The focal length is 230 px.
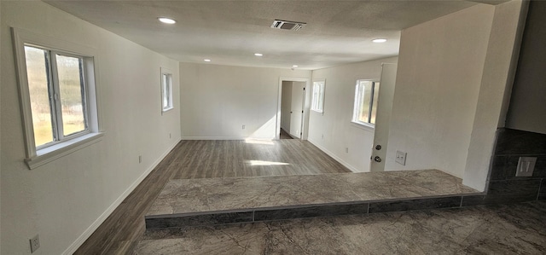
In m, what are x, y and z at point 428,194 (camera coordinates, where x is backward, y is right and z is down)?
(-1.40, 0.94, 0.41)

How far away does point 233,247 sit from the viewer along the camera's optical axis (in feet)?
3.22

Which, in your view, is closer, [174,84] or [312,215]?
[312,215]

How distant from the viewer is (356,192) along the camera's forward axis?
138cm

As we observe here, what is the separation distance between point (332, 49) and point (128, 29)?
2.58 meters

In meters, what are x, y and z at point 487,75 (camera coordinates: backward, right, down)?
(-1.40, 1.29, -0.31)

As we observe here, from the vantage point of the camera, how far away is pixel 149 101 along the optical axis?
422 centimetres

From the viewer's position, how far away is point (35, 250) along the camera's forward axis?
1727 mm

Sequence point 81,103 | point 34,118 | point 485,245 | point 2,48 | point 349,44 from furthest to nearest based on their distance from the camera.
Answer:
point 349,44 → point 81,103 → point 34,118 → point 2,48 → point 485,245

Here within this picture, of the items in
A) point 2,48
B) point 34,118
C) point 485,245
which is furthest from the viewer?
point 34,118

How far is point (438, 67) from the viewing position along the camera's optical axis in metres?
1.83

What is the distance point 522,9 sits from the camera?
1.24m

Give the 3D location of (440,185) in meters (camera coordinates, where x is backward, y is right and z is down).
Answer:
(-1.55, 1.12, 0.39)

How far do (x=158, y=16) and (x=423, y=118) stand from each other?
2484mm

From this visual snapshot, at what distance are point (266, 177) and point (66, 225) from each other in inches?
76.1

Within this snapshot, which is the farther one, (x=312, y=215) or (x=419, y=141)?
(x=419, y=141)

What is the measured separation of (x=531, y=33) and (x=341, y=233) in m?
1.44

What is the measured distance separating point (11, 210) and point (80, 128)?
1.11 meters

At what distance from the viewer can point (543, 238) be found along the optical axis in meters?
1.15

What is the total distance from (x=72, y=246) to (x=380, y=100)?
368 centimetres

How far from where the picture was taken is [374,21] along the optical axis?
2.00 metres

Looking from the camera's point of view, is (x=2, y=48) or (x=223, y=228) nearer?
(x=223, y=228)

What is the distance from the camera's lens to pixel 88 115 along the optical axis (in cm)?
254
